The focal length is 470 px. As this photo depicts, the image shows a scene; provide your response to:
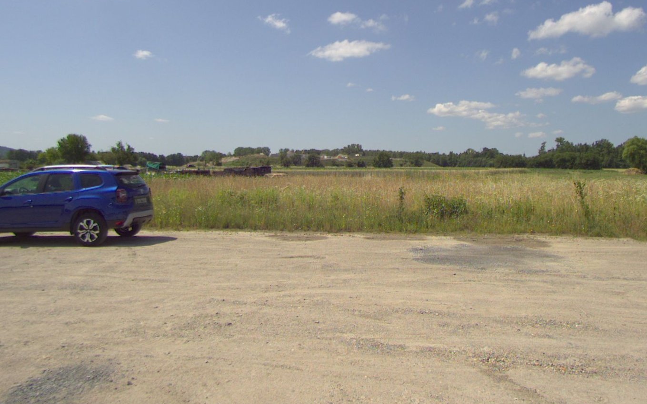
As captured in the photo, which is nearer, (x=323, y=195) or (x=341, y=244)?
(x=341, y=244)

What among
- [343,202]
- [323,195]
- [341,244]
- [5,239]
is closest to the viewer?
[341,244]

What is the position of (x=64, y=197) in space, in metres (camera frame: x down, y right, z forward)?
(-0.11, -5.47, 10.02)

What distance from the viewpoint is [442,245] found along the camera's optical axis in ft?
32.0

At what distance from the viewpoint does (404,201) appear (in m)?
13.3

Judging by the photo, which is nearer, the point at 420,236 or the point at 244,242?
the point at 244,242

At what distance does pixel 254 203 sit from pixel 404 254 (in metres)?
6.08

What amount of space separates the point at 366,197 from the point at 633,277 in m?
7.56

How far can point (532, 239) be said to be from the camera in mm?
10803

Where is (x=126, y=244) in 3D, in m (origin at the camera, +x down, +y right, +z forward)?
(0.80, -3.93, 9.49)

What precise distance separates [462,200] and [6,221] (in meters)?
11.3

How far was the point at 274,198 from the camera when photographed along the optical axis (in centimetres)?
1451

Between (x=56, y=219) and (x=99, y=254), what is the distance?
262cm

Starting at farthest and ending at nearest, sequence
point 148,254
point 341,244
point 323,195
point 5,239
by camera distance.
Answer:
point 323,195 > point 5,239 > point 341,244 > point 148,254

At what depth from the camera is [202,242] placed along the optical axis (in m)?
9.66

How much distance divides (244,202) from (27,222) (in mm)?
5688

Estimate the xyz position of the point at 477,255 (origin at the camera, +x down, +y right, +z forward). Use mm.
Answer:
(953, 2877, 8764)

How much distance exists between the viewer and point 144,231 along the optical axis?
1165cm

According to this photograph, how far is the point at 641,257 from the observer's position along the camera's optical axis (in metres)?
8.54

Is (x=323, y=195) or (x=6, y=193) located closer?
(x=6, y=193)

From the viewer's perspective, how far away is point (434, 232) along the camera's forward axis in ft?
38.4

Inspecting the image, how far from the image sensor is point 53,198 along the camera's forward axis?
1006 cm

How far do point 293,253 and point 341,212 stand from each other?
4.60m
